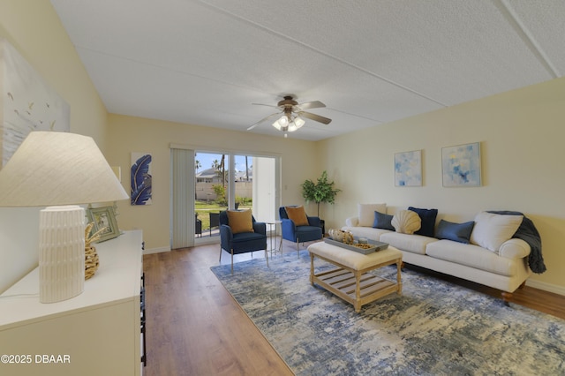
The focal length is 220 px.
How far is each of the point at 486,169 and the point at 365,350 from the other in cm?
314

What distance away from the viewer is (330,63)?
91.4 inches

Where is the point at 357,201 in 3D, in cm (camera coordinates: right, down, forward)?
(174, 32, 509)

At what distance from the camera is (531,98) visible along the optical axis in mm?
2781

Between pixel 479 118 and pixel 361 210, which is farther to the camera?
pixel 361 210

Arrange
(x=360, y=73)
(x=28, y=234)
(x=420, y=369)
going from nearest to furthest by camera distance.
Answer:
(x=28, y=234) → (x=420, y=369) → (x=360, y=73)

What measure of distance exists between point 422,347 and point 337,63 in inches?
107

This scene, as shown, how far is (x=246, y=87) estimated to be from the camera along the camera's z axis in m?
2.86

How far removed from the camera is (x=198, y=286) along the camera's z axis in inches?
111

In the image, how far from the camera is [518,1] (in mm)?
1529

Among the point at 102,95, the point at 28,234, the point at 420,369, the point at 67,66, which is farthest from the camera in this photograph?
the point at 102,95

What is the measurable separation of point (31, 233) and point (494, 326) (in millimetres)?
3606

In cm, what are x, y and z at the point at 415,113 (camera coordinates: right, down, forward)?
(236, -132, 388)

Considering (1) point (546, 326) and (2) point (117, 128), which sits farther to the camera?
(2) point (117, 128)

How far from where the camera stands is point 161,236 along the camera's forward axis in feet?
13.9

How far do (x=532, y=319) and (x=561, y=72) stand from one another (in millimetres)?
2670

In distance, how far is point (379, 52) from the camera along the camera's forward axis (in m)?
2.12

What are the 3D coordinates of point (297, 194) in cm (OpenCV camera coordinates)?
(42, 18, 598)

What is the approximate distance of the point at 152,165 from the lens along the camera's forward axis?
13.7ft

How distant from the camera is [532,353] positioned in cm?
167

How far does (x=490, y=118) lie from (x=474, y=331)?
286cm

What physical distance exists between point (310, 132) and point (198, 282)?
391cm

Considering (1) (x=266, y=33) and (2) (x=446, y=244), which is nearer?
(1) (x=266, y=33)
